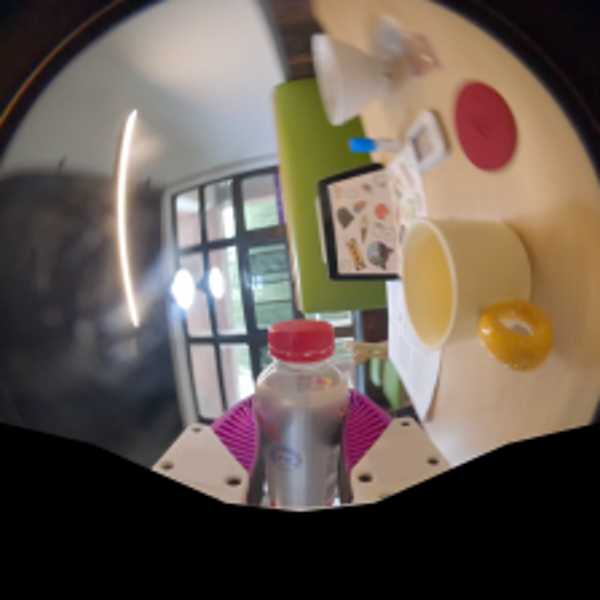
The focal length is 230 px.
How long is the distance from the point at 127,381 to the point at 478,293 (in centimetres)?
304.6

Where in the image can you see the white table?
(569,352)

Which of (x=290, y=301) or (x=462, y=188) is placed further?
(x=290, y=301)

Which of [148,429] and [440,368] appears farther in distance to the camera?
[148,429]

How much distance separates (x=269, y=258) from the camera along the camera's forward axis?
2.946 metres

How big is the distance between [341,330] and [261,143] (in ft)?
8.278

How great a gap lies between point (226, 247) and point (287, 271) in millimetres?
911

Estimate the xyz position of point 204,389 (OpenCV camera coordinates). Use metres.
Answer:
(-1.454, 1.371, 3.125)

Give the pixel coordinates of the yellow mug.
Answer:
[462, 279]

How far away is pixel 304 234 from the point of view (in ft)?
3.382

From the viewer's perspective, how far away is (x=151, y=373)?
244.3 cm

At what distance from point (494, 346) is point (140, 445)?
128.96 inches

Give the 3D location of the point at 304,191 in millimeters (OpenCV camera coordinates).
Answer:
(11, -481, 975)

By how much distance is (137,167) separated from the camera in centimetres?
183.3

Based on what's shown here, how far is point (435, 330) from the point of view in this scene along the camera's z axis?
150mm

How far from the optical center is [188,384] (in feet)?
9.898

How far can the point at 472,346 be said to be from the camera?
7.37 inches

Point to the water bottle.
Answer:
(301, 408)

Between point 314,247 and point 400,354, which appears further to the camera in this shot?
point 314,247

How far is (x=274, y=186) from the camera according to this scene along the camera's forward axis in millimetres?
2822
